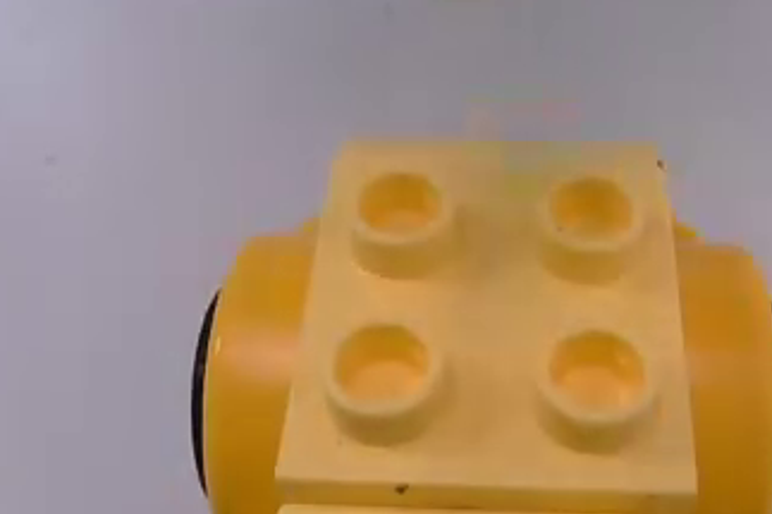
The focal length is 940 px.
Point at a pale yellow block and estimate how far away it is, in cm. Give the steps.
Location: (491, 355)
Opposite edges: (303, 320), (678, 330)
Size in pixels = sqrt((678 - 303)^2 + (330 - 320)^2) = 375 px
Real size ≈ 3.1 cm
Depth = focal length * real size / size in pixels = 940 * 3.1 / 375 = 7.8 cm
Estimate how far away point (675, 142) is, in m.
0.149
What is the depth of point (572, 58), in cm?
16.1
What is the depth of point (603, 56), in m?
0.162
